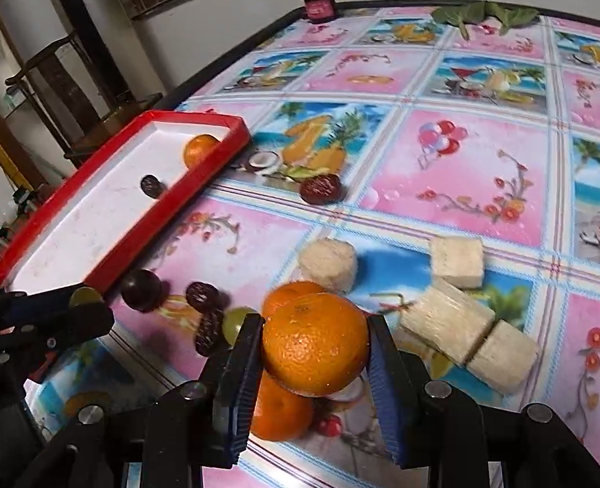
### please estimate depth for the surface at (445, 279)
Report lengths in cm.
16.3cm

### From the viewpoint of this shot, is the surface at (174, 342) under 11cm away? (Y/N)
N

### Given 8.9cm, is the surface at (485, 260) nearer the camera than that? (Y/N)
N

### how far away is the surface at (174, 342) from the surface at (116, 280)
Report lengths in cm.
9.3cm

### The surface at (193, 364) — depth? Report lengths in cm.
19.1cm

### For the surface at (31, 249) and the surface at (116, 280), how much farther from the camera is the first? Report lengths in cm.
7.6cm

